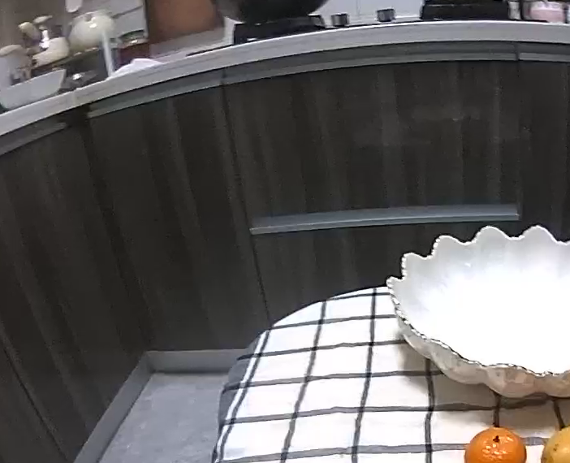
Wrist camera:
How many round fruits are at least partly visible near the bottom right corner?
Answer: There are two round fruits.
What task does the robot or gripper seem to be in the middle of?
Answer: It seems to be moving fruit to or from a bowl on the table.
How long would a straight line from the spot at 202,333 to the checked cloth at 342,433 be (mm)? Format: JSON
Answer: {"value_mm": 928}
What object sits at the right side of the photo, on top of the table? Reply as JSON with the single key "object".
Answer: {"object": "white bowl with a scalloped rim"}
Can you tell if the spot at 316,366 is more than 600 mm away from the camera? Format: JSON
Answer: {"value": false}
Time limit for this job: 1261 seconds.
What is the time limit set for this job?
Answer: The time limit is 1261 seconds.
